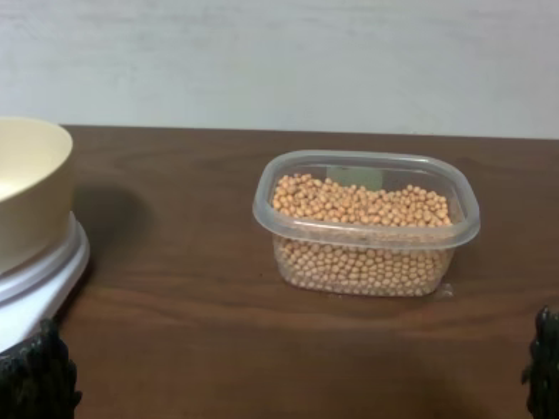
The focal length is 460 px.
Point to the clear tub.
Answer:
(263,213)

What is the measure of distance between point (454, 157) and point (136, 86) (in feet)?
1.34

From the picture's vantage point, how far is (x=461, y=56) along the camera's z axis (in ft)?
1.80

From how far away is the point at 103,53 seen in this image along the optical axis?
1.906ft

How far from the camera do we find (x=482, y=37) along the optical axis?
0.54 metres

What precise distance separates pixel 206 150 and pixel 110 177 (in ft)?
0.38

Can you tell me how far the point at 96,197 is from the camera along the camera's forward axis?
478 mm

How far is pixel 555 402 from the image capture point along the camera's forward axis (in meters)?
0.08

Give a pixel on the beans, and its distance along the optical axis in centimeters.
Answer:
[361,205], 35.8 centimeters

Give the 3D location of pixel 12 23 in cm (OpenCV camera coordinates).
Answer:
(-32.8, -22.9, 57.0)

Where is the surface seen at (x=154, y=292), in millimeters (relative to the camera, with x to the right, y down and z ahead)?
(-94, 63, 355)

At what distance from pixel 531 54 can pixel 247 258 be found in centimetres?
42.8

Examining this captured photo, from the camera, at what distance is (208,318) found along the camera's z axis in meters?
0.33

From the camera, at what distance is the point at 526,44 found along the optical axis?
536mm

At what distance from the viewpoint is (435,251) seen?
307 millimetres

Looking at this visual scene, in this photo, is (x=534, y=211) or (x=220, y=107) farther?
(x=220, y=107)

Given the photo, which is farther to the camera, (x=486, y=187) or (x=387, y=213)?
(x=486, y=187)

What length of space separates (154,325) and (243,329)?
6.2 cm

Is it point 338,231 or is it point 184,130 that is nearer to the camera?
point 338,231
